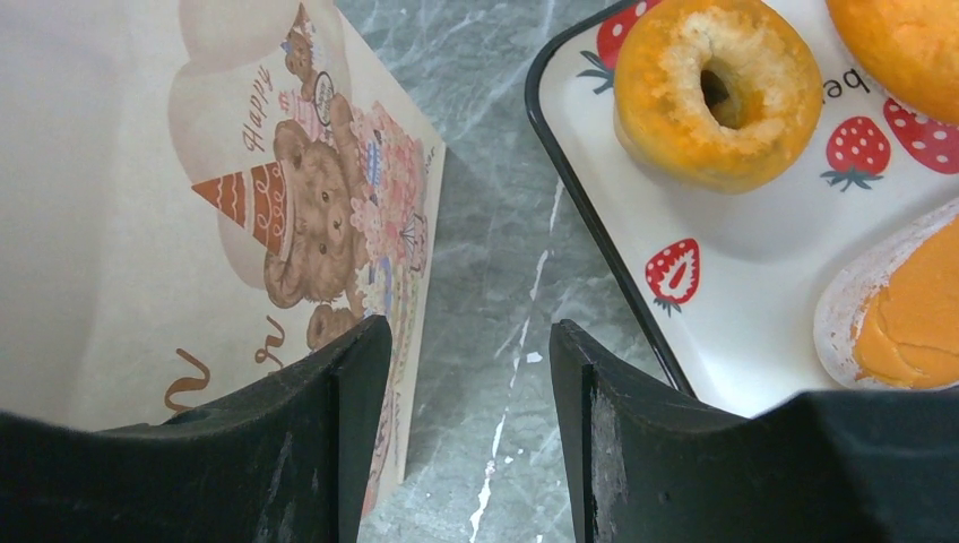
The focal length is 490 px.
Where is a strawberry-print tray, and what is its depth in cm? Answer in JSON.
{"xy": [724, 260], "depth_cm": 27.4}
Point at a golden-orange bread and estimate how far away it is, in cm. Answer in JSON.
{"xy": [717, 85], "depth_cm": 23.4}
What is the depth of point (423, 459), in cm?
28.9
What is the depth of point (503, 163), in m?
0.308
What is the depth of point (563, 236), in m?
0.295
